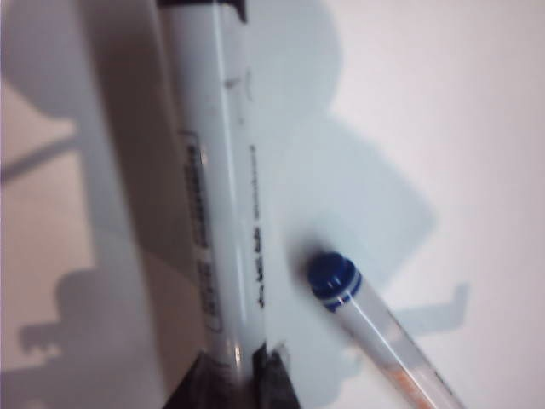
Depth comparison between the spot at pixel (506, 295) and the spot at pixel (529, 71): which is farther?
=> The spot at pixel (506, 295)
What's the camera's distance to the spot at pixel (224, 336)?
=> 82 mm
Give me the range from the camera to the spot at pixel (337, 123).
=> 112 mm
Please report the distance between the lens and the spot at pixel (111, 167).
=> 100 mm
Depth of the spot at pixel (297, 241) from the viewer?
=> 120 mm
Estimate how far from the lens the spot at pixel (165, 256) is.
=> 111 mm
Between the spot at pixel (165, 256) and the spot at pixel (224, 336), how far is it?
=> 37 mm
Length of the straight line joining the spot at pixel (506, 295) and the spot at pixel (111, 167)?
=> 144 mm
